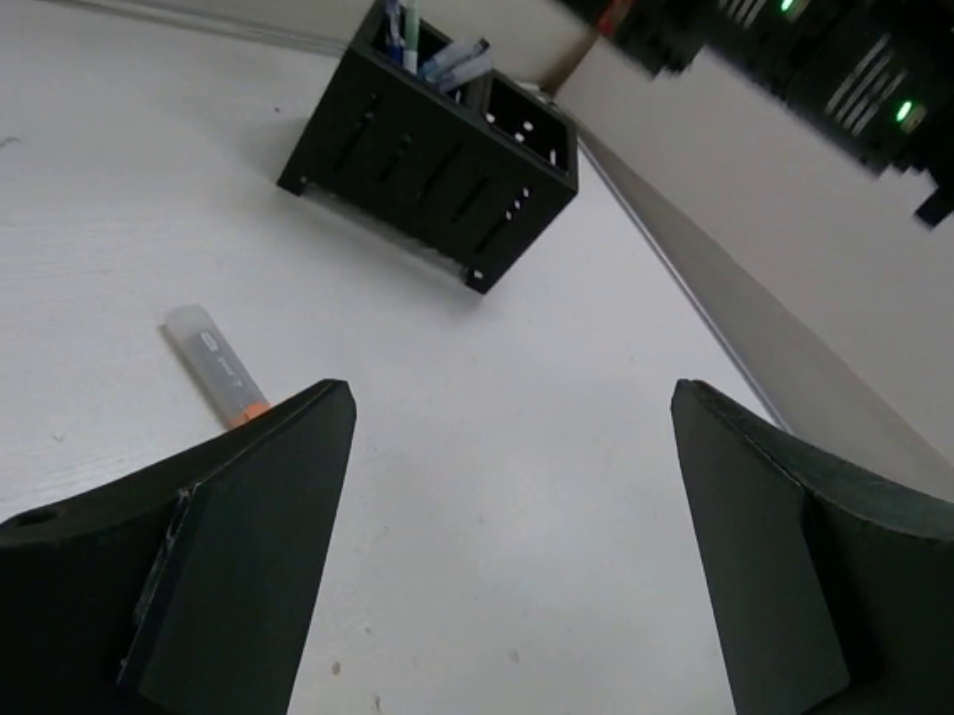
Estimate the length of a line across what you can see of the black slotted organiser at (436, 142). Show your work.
Actual size ~ 18.7 cm
Edges: (331, 79), (565, 205)
Size in pixels = sqrt((565 - 331)**2 + (205 - 79)**2) = 266 px
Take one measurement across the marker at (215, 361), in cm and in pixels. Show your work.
Actual size ~ 2.6 cm
Edges: (192, 377), (232, 350)
Size in pixels = sqrt((232 - 192)**2 + (377 - 350)**2) = 48 px
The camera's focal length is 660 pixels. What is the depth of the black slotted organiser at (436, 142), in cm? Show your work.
Distance = focal length * actual size / size in pixels = 660 * 18.7 / 266 = 46.4 cm
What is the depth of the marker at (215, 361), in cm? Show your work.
Distance = focal length * actual size / size in pixels = 660 * 2.6 / 48 = 35.8 cm
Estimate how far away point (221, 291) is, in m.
0.407
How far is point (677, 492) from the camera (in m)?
0.561
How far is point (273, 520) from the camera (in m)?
0.105
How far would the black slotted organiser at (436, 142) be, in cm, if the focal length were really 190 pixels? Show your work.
Distance = focal length * actual size / size in pixels = 190 * 18.7 / 266 = 13.4 cm
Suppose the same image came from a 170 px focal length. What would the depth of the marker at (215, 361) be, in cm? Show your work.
Distance = focal length * actual size / size in pixels = 170 * 2.6 / 48 = 9.2 cm
